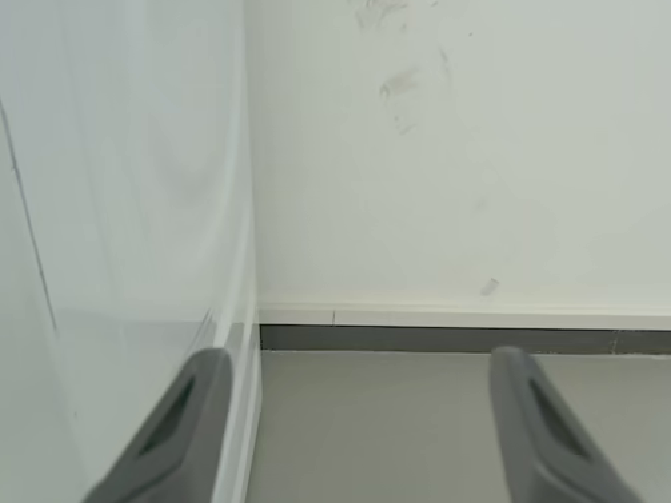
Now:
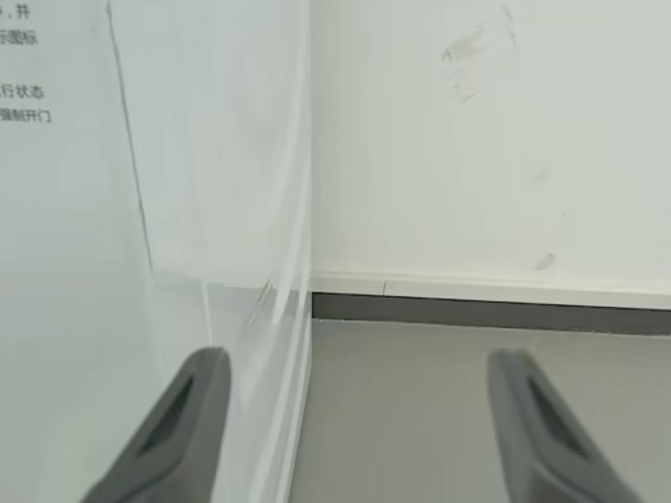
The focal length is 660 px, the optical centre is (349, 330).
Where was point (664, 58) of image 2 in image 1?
[592, 88]
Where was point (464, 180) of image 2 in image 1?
[407, 210]
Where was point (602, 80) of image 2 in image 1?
[533, 111]
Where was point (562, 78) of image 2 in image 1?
[495, 109]
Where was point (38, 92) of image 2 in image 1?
out of view
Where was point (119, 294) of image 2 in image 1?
[23, 349]
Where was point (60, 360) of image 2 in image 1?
out of view
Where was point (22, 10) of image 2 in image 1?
out of view
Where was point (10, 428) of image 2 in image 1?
out of view
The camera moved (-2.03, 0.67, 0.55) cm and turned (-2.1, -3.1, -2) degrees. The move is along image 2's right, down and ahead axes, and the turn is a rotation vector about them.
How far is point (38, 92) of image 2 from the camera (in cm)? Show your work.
In image 1: out of view, so can't triangulate
Depth by eye ≈ 18.1 cm
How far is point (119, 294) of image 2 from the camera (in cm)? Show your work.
In image 1: (23, 349)
Lens distortion: small
With the camera's turn undone = (23, 349) rotated by (2.1, 3.1, 2) degrees = (66, 314)
Disparity in x = 66 − 119 = -53 px
Pixels from centre = 66 − 349 = -283 px
Depth = (focal length × move right − pixels from centre × move ahead) ÷ disparity = (660 × (-2.03) − (-283) × 0.55) ÷ (-53) = (-1339.8 − (-155.65)) ÷ (-53) = -1184.15 ÷ (-53) = 22.3 cm
